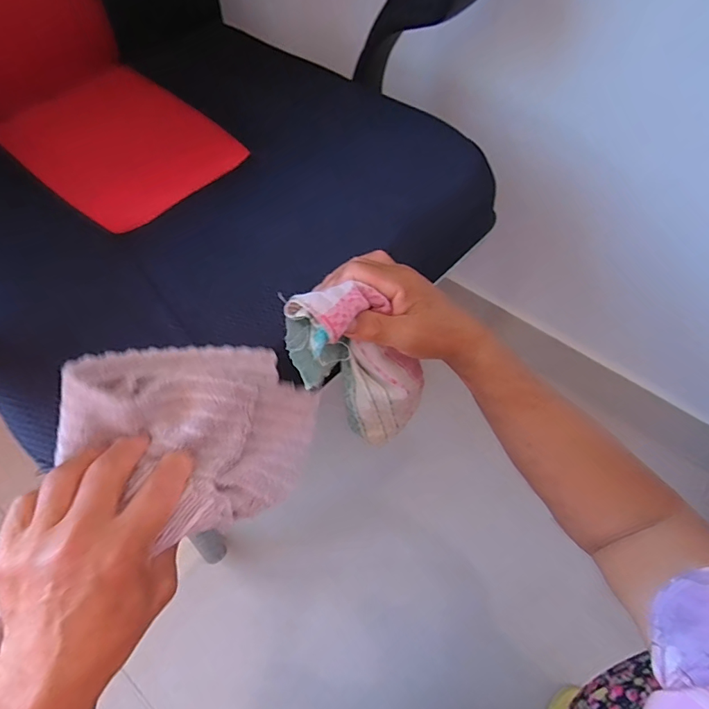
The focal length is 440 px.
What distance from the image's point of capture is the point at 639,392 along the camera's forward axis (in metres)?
0.694

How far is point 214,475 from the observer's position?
270 mm

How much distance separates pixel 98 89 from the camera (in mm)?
533

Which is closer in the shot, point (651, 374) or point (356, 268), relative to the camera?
point (356, 268)

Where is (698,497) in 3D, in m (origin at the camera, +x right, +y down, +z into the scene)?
(0.585, 0.243, 0.741)

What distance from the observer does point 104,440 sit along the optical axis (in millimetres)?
278

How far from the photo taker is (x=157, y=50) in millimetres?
659

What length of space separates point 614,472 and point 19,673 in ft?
1.265

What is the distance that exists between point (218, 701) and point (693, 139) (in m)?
0.790

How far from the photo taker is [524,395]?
0.340 m

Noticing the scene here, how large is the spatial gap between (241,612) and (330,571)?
0.463 feet

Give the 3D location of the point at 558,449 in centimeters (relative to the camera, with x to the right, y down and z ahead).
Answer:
(16.0, 7.4, 34.0)

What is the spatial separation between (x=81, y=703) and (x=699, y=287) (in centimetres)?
60.0

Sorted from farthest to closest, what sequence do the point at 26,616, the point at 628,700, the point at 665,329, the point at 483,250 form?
the point at 483,250 > the point at 665,329 > the point at 628,700 > the point at 26,616

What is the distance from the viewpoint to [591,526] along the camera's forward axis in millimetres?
342

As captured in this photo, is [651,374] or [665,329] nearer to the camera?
[665,329]

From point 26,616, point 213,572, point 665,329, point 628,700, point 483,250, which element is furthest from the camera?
point 483,250

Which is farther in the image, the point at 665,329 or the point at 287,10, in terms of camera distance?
the point at 287,10

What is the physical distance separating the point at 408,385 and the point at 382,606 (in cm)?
48.0

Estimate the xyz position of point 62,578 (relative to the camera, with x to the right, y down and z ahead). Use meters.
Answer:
(-0.144, 0.111, 0.215)

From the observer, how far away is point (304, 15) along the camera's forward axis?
0.668 metres

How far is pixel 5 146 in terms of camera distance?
1.566ft

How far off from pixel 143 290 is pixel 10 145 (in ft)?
0.973
